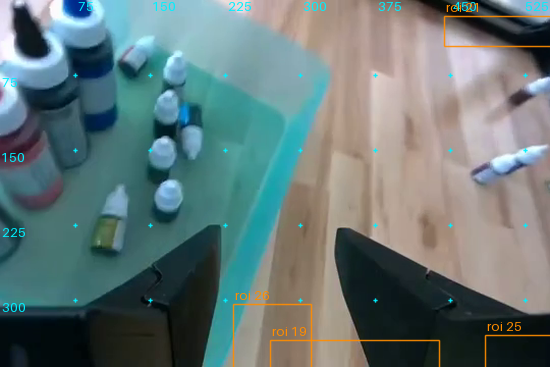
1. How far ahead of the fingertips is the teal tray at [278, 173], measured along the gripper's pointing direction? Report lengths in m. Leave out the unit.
0.185
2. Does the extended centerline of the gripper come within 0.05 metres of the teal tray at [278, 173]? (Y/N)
Y.
